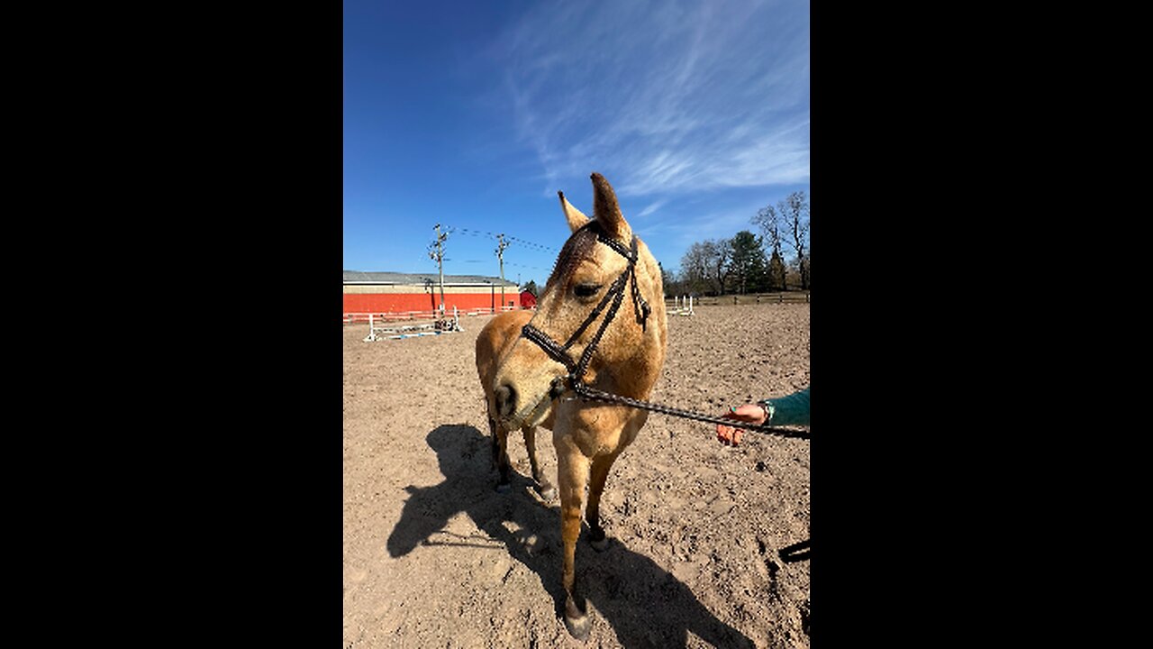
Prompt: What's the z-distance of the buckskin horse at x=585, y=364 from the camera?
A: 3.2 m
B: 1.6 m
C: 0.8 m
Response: B

